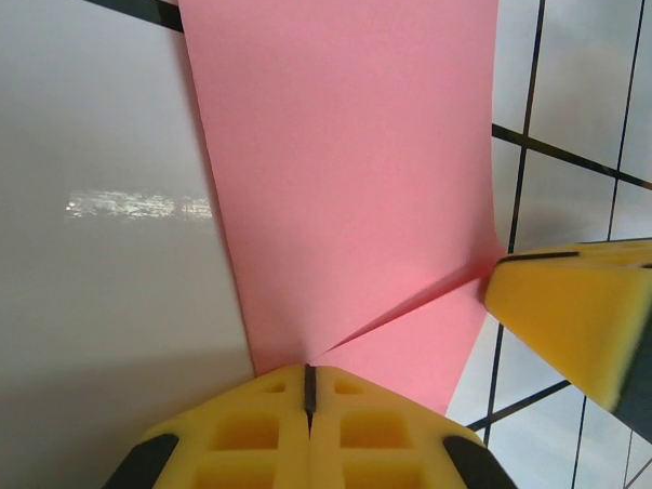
(1) Could you tell me how far to the left or right the paper at <343, 80> is from the fingers?
Solution: 0.3 inches right
(2) How far do you have to raise or lower the gripper, in its own frame, to point straight at the paper at <343, 80>?
Solution: 2.4 inches up
(3) How far in front of the tool tip does the paper at <343, 80> sit along the approach axis, ignoring sideways offset?
Solution: 1.1 inches
